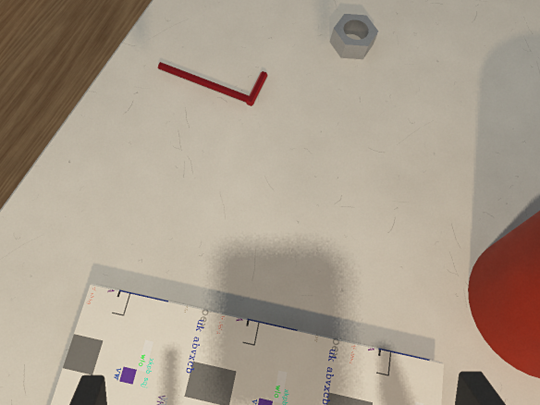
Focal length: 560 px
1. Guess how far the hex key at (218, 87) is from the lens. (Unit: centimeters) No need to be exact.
35
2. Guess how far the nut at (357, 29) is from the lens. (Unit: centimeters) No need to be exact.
38
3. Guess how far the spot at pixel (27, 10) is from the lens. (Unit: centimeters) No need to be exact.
141
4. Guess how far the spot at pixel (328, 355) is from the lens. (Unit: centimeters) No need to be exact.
28
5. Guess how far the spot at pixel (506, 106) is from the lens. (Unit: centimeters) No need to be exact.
37
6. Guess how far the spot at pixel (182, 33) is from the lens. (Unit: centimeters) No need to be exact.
37
